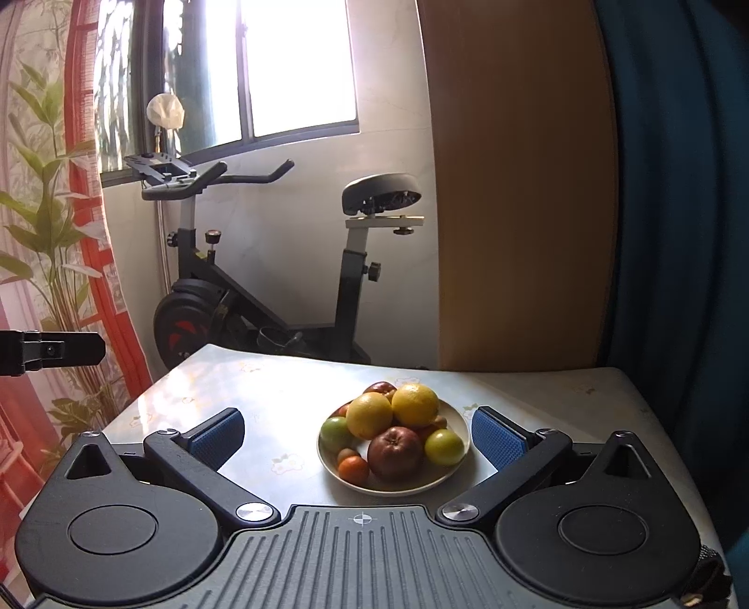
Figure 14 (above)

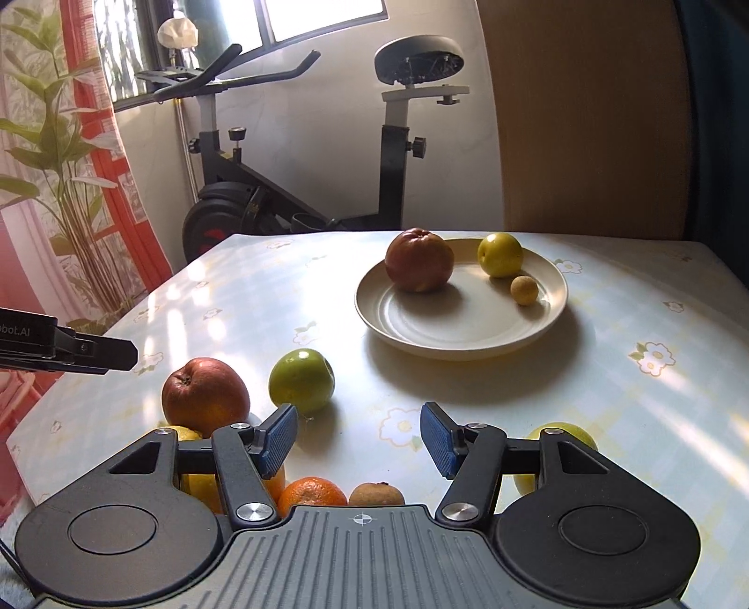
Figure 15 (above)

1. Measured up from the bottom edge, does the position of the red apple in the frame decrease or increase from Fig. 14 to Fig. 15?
increase
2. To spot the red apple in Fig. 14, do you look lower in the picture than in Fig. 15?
yes
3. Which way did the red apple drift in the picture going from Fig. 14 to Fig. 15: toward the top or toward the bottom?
toward the top
